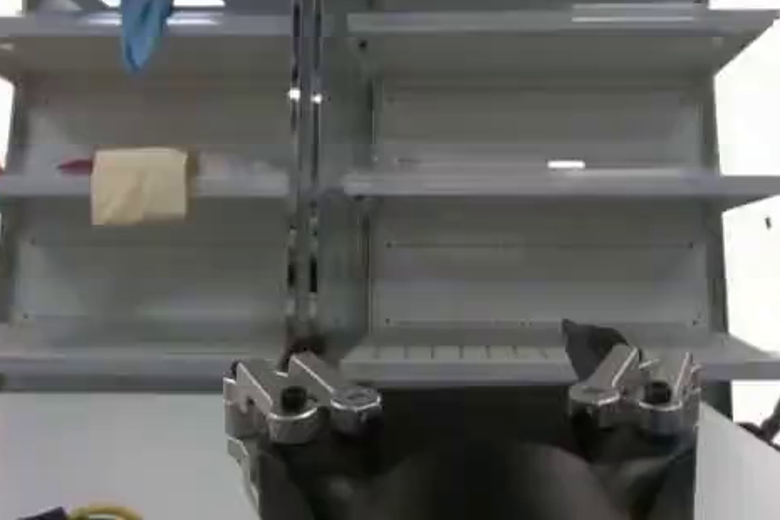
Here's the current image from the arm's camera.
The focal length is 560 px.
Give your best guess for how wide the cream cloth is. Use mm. 193 mm.
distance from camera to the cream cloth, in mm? 1121 mm.
